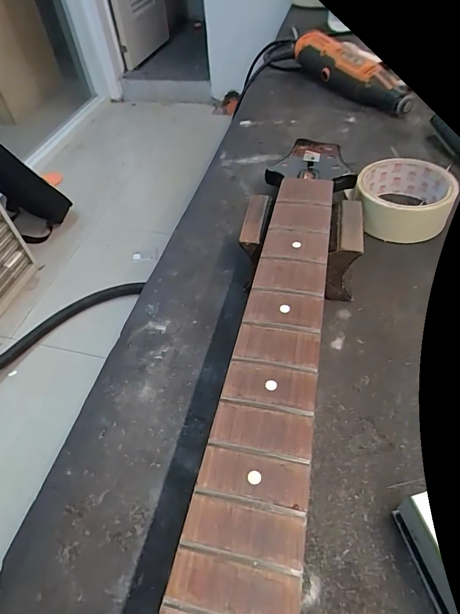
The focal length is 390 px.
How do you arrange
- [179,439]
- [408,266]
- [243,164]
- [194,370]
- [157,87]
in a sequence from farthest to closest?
[157,87], [243,164], [408,266], [194,370], [179,439]

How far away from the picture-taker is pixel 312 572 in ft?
0.691

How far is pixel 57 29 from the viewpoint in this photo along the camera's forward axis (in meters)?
2.210

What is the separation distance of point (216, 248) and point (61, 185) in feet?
7.320

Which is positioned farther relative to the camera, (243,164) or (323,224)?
(243,164)

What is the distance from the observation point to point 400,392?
0.274 m

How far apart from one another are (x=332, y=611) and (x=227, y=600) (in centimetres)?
8.6

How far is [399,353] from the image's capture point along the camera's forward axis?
0.973ft

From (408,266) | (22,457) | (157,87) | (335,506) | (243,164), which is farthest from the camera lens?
(157,87)

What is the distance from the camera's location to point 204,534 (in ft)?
0.536

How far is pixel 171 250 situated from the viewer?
1.292 ft

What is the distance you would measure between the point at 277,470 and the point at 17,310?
58.48 inches

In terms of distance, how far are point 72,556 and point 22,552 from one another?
0.031m

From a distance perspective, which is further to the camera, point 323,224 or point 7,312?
point 7,312

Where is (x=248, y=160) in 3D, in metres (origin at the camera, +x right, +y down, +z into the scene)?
(0.024, -0.189, 0.498)

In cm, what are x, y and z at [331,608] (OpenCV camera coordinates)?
(5.3, 15.6, 20.0)

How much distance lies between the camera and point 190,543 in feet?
0.531

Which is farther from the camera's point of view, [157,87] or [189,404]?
[157,87]

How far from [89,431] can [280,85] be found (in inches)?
24.73

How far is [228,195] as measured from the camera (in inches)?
17.59

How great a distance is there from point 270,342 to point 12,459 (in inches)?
49.37

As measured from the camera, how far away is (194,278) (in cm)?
36.5

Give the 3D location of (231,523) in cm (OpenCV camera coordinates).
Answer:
(0.1, 9.3, 16.5)
